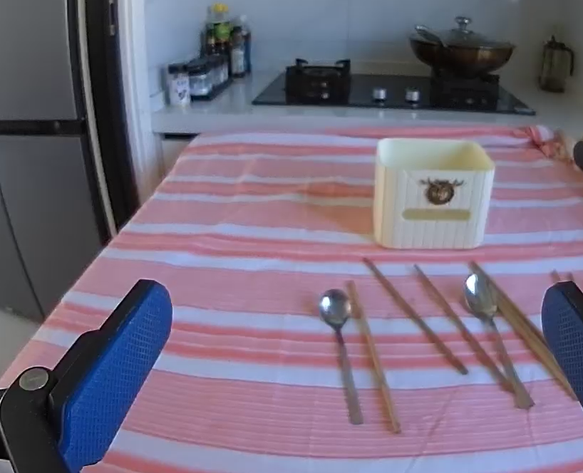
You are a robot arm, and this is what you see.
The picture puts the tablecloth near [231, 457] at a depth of 345 mm.
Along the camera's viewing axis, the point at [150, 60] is 1008 mm out.
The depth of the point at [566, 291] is 94 mm.
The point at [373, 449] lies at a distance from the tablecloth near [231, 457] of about 120 mm.
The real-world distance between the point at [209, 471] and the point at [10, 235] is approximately 1339 mm.
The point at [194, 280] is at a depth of 571 mm.
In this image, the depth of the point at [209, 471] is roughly 333 mm.
